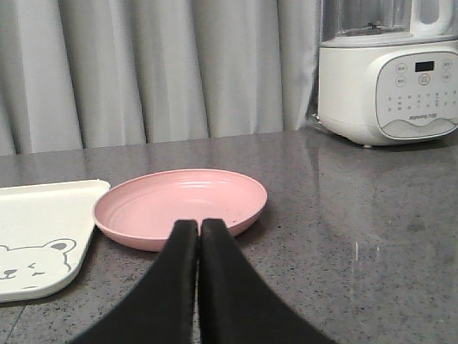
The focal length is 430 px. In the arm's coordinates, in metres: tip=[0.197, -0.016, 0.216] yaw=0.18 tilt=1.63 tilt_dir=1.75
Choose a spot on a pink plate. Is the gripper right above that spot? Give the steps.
Pink plate: at (136, 213)
Going straight down, the gripper lands: below the picture
Error right in the picture ≈ -0.081 m
Error up in the picture ≈ 0.347 m
Picture right, in the arm's axes = (cos(yaw), sin(yaw)) = (cos(0.18), sin(0.18)) = (0.984, 0.179)
Picture up, in the arm's axes = (-sin(yaw), cos(yaw)) = (-0.179, 0.984)
Move = error right * picture right + error up * picture up = -0.081 * (0.984, 0.179) + 0.347 * (-0.179, 0.984) = (-0.142, 0.327) m
Target = tip + move = (0.197, -0.016) + (-0.142, 0.327) = (0.055, 0.311) m
Length of the move = sqrt((-0.142)^2 + 0.327^2) = 0.357 m
Lined up (within 0.02 m)? 0.357 >= 0.02, so no
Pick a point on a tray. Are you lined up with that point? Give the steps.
Tray: at (8, 243)
Going straight down, the gripper lands: below the picture
Error right in the picture ≈ -0.213 m
Error up in the picture ≈ 0.301 m
Picture right, in the arm's axes = (cos(yaw), sin(yaw)) = (cos(0.18), sin(0.18)) = (0.984, 0.179)
Picture up, in the arm's axes = (-sin(yaw), cos(yaw)) = (-0.179, 0.984)
Move = error right * picture right + error up * picture up = -0.213 * (0.984, 0.179) + 0.301 * (-0.179, 0.984) = (-0.263, 0.258) m
Target = tip + move = (0.197, -0.016) + (-0.263, 0.258) = (-0.066, 0.242) m
Length of the move = sqrt((-0.263)^2 + 0.258^2) = 0.368 m
Lined up (within 0.02 m)? 0.368 >= 0.02, so no
